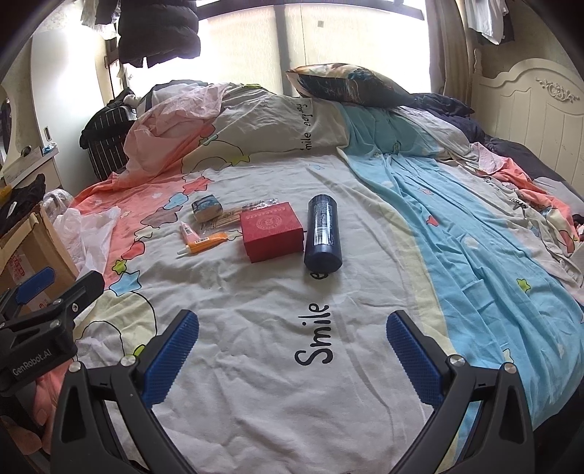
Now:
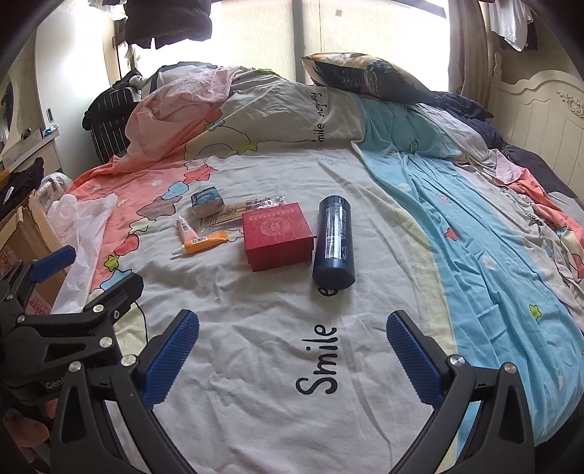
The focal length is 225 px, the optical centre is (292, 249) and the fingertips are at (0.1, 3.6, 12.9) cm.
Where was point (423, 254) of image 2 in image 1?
[405, 239]
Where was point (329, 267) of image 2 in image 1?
[318, 251]
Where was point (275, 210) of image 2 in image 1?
[268, 209]
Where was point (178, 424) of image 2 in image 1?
[187, 403]
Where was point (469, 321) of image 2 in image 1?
[454, 293]
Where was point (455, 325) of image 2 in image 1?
[440, 297]
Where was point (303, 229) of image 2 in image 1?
[293, 222]
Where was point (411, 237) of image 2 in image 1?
[393, 226]
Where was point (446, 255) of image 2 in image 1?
[427, 238]
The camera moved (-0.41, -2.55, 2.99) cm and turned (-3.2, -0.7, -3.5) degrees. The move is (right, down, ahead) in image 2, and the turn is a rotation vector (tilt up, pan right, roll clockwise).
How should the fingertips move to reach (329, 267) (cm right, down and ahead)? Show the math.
Match in image 1: (318, 251)
Lens distortion: small
With the camera's turn undone = (318, 251) rotated by (3.2, 0.7, 3.5) degrees = (321, 240)
Disparity in y = 240 - 267 = -27 px
Pixels from centre = 240 - 249 = -9 px
Depth = (focal length · move down - pixels from centre · move ahead) / disparity = (225 · (-2.55) - (-9) · 2.99) / (-27) = (-573.75 - (-26.91)) / (-27) = -546.84 / (-27) = 20.3 cm
Right of the camera = (x - centre x) · depth / focal length = (329 - 292) · 20.3 / 225 = 3.3 cm
Down from the camera = (y - centre y) · depth / focal length = (267 - 249) · 20.3 / 225 = 1.6 cm
From the fingertips = (right, down, depth) - fingertips = (3.3, 1.6, 20.3) - (0.1, 3.6, 12.9) = (3.2, -2.0, 7.4) cm
Is that point where the fingertips would close? no
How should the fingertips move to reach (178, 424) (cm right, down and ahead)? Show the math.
Match in image 1: (187, 403)
Lens distortion: too large to triangulate
Estimated depth ≈ 12.6 cm
Right of the camera ≈ -9.5 cm
Down from the camera ≈ 14.7 cm
From the fingertips = (right, down, depth) - fingertips = (-9.5, 14.7, 12.6) - (0.1, 3.6, 12.9) = (-9.6, 11.1, -0.3) cm
Is that point where the fingertips would close? no
